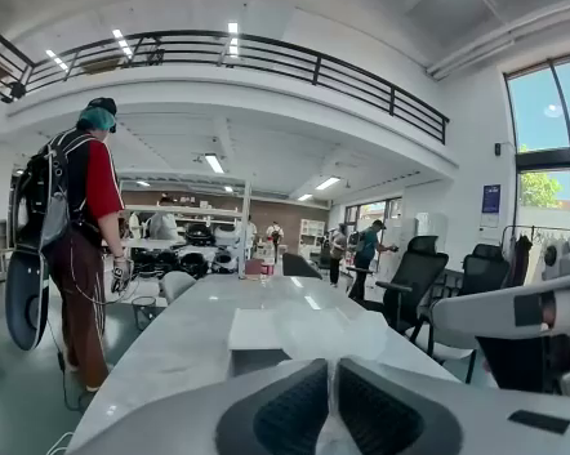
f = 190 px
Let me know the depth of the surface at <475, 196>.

87.3 inches

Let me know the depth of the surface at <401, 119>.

107.2 inches

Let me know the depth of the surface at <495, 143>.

73.5 inches

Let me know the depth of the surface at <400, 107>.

106.3 inches

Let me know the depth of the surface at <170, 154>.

164.9 inches

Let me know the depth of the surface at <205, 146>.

151.5 inches

